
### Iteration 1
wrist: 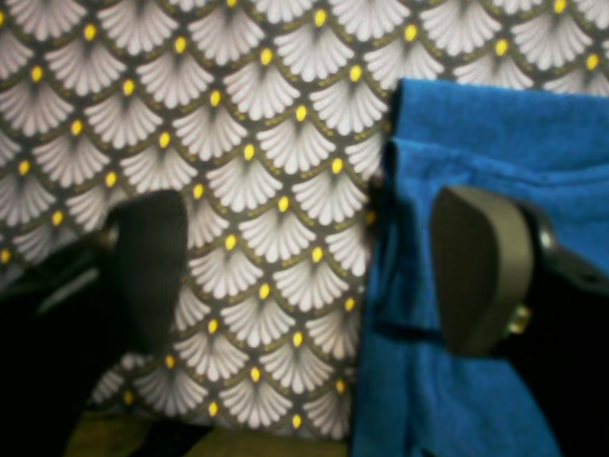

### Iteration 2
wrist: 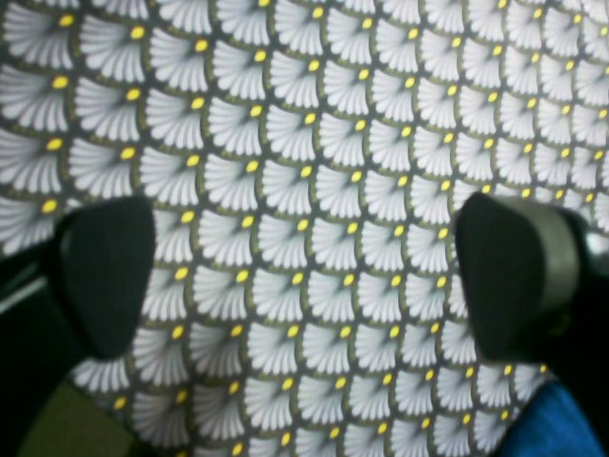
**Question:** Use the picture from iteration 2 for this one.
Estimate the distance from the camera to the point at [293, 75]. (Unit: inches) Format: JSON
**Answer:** {"result_in": 8.1}

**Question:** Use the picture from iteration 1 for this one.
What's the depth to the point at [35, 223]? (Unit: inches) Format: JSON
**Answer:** {"result_in": 7.1}

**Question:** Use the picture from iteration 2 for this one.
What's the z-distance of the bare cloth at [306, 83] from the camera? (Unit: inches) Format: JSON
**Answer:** {"result_in": 8.2}

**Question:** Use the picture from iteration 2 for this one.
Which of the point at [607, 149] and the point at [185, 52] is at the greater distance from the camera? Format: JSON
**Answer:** {"result": "point at [607, 149]"}

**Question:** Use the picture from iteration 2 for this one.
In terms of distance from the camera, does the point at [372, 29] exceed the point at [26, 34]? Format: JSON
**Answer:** {"result": true}

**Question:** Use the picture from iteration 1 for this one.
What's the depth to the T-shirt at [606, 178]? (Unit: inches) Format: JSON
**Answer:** {"result_in": 6.4}

